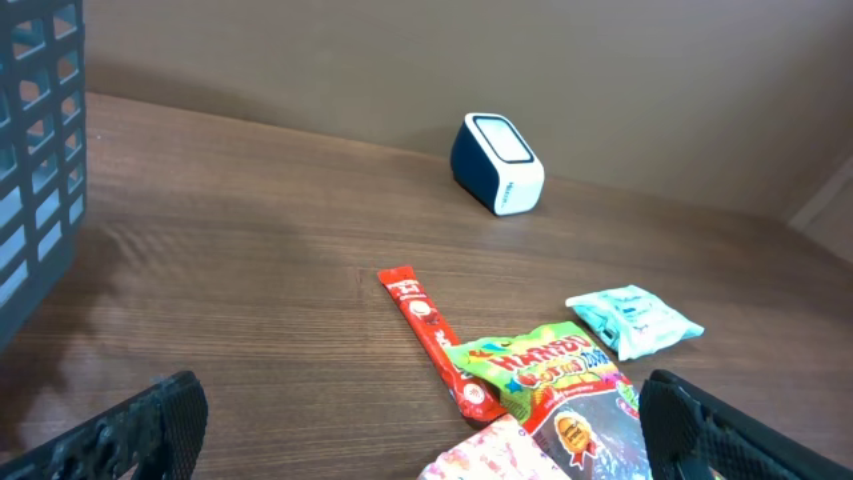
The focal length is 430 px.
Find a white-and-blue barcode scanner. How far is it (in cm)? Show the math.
Position in the image: (496, 166)
Edges: (459, 128), (535, 203)
Size in pixels = sqrt((535 - 459)^2 + (203 - 128)^2) = 107 px
True size: about 13.7 cm
Distance from the camera = focal length * true size / size in pixels = 430 * 13.7 / 107 = 55.1 cm
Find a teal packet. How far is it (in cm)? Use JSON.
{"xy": [629, 318], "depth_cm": 39.4}
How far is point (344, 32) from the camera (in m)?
0.526
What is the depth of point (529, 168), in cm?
54.1
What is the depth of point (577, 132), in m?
0.682
